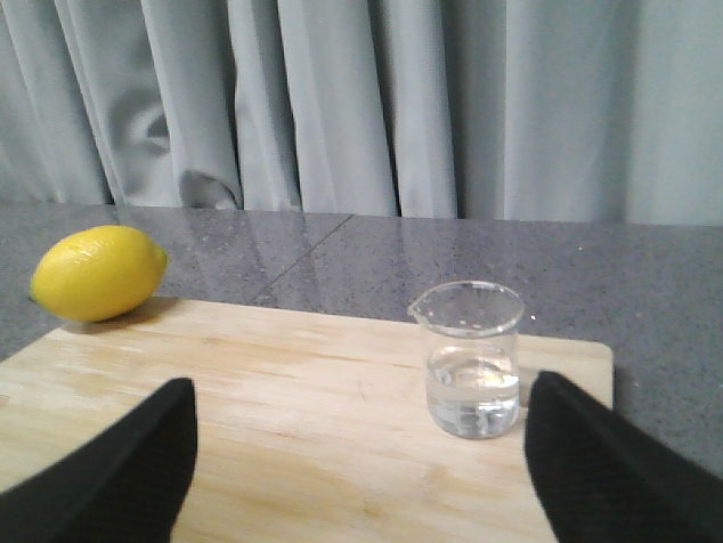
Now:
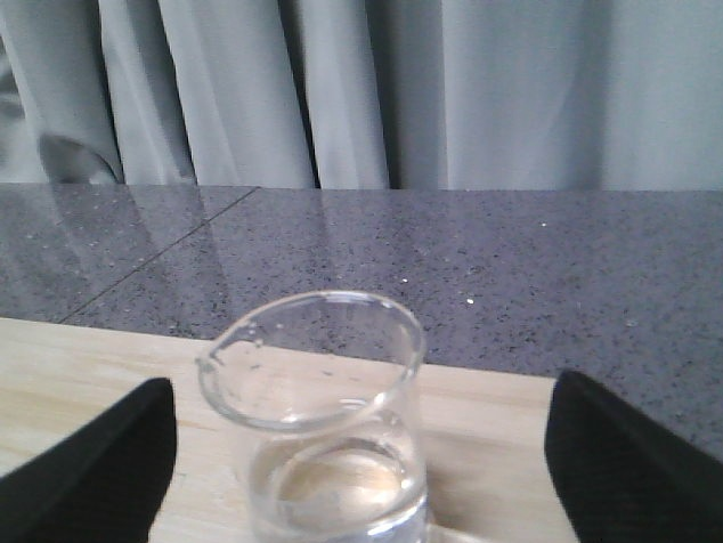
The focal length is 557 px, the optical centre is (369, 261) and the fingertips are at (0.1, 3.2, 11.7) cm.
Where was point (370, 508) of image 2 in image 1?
[491, 387]
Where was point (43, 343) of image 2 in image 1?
[250, 317]
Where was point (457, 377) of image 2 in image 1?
[526, 339]
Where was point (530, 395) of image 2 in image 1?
[571, 349]
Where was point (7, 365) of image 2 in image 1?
[234, 330]
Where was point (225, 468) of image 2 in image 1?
[394, 381]
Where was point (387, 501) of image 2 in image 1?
[500, 385]
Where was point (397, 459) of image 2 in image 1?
[502, 369]
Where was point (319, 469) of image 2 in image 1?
[461, 372]
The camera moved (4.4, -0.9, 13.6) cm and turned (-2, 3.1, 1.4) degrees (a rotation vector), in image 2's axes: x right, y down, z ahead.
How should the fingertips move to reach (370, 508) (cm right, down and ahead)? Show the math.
Match in image 1: (491, 387)
Lens distortion: small
With the camera's turn undone = (491, 387) rotated by (2, -3.1, -1.4) degrees = (462, 363)
Parallax in y = 363 - 508 = -145 px
Pixels from centre = 363 - 261 = 102 px
Depth = (focal length * move down - pixels from centre * move ahead) / parallax = (557 * (-0.9) - 102 * 13.6) / (-145) = (-501.3 - 1387.2) / (-145) = -1888.5 / (-145) = 13.0 cm
Right of the camera = (x - centre x) * depth / focal length = (370 - 369) * 13.0 / 557 = 0.0 cm
Down from the camera = (y - centre y) * depth / focal length = (508 - 261) * 13.0 / 557 = 5.8 cm
From the fingertips = (right, down, depth) - fingertips = (0.0, 5.8, 13.0) - (0.1, 3.2, 11.7) = (-0.1, 2.6, 1.3) cm
Is that point where the fingertips would close? no
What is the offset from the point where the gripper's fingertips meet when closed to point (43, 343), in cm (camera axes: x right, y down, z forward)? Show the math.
Match in image 1: (250, 317)
Lens distortion: small
With the camera's turn undone = (250, 317) rotated by (2, -3.1, -1.4) degrees = (220, 301)
Parallax in x = 220 - 43 = 177 px
Pixels from centre = 220 - 369 = -149 px
Depth = (focal length * move right - pixels from centre * move ahead) / parallax = (557 * 4.4 - (-149) * 13.6) / 177 = (2450.8 - (-2026.4)) / 177 = 4477.2 / 177 = 25.3 cm
Right of the camera ~ -14.6 cm
Down from the camera ~ 3.7 cm
From the fingertips = (right, down, depth) - fingertips = (-14.6, 3.7, 25.3) - (0.1, 3.2, 11.7) = (-14.7, 0.5, 13.6) cm
Is that point where the fingertips would close? no
